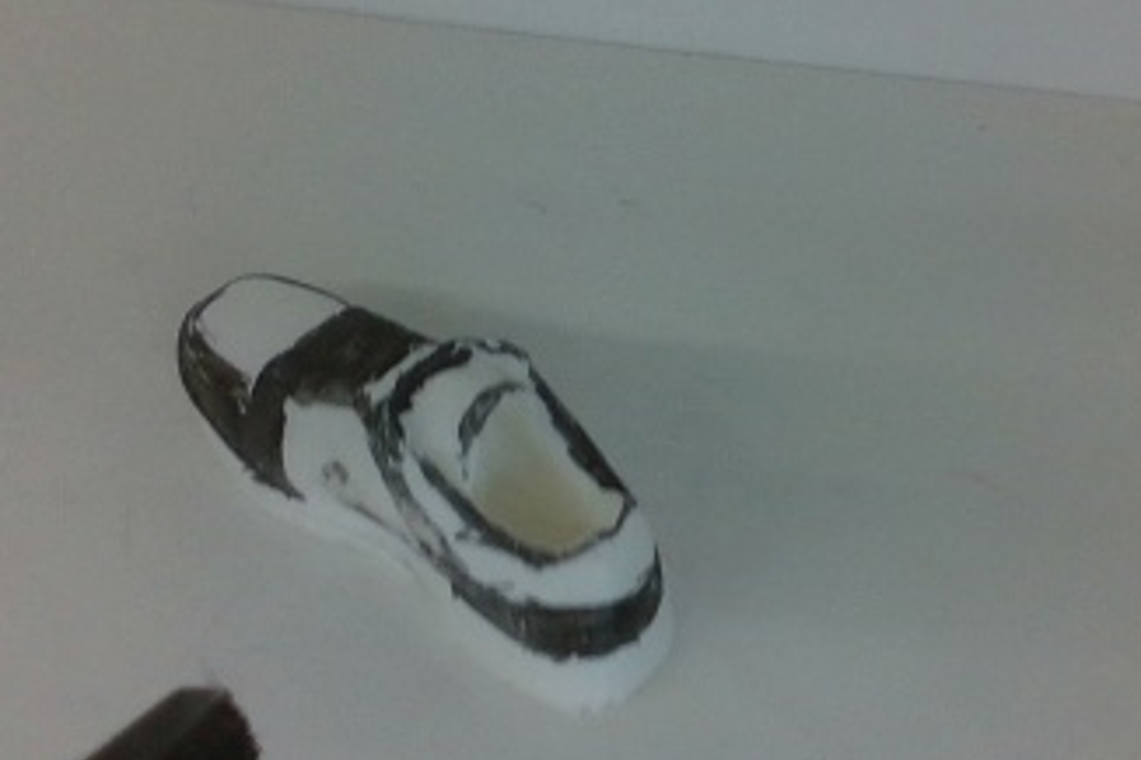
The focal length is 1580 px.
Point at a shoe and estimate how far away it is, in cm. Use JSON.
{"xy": [397, 429], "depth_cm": 38.6}
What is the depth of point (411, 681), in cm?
41.3
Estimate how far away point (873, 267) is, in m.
0.528
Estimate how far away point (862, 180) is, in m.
0.558
